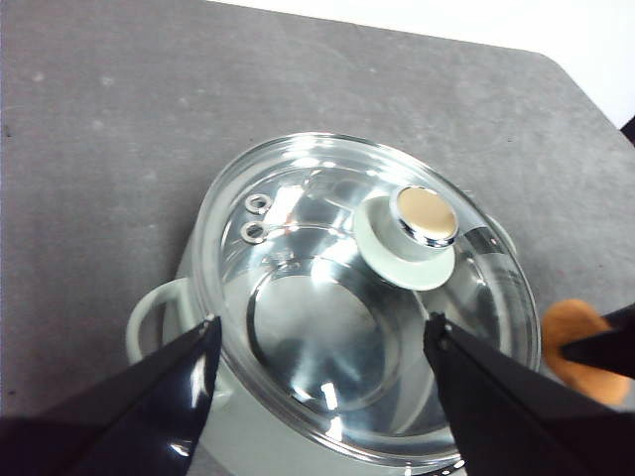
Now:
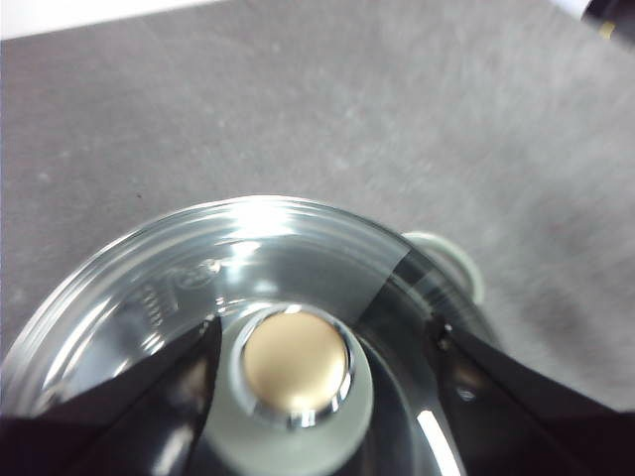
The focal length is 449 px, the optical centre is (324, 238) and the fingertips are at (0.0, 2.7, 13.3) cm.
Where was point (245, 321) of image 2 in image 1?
[394, 187]
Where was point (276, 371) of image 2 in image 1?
[417, 214]
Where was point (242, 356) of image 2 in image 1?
[397, 199]
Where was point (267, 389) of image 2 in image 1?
[412, 220]
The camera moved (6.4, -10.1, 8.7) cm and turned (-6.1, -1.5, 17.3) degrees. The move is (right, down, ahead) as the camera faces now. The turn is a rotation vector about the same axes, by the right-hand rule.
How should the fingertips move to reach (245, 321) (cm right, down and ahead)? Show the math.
Same point in image 1: (394, 187)
Lens distortion: small
Without the rotation = (394, 187) rotated by (6.1, 1.5, -17.3) degrees = (381, 117)
Parallax in y = 117 - 321 = -204 px
Pixels from centre = 117 - 238 = -121 px
Depth = (focal length * move down - pixels from centre * move ahead) / parallax = (449 * (-10.1) - (-121) * 8.7) / (-204) = (-4534.9 - (-1052.7)) / (-204) = -3482.2 / (-204) = 17.1 cm
Right of the camera = (x - centre x) * depth / focal length = (245 - 324) * 17.1 / 449 = -3.0 cm
Down from the camera = (y - centre y) * depth / focal length = (321 - 238) * 17.1 / 449 = 3.2 cm
Offset = (right, down, depth) - fingertips = (-3.0, 3.2, 17.1) - (0.0, 2.7, 13.3) = (-3.0, 0.5, 3.8) cm
Would closing now pinch that exact spot? no
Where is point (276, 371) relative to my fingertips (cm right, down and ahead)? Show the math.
Same point in image 1: (417, 214)
Lens distortion: small
Without the rotation = (417, 214) rotated by (6.1, 1.5, -17.3) degrees = (412, 137)
Parallax in y = 137 - 371 = -234 px
Pixels from centre = 137 - 238 = -101 px
Depth = (focal length * move down - pixels from centre * move ahead) / parallax = (449 * (-10.1) - (-101) * 8.7) / (-234) = (-4534.9 - (-878.7)) / (-234) = -3656.2 / (-234) = 15.6 cm
Right of the camera = (x - centre x) * depth / focal length = (276 - 324) * 15.6 / 449 = -1.7 cm
Down from the camera = (y - centre y) * depth / focal length = (371 - 238) * 15.6 / 449 = 4.6 cm
Offset = (right, down, depth) - fingertips = (-1.7, 4.6, 15.6) - (0.0, 2.7, 13.3) = (-1.7, 1.9, 2.3) cm
Would closing now pinch that exact spot? no
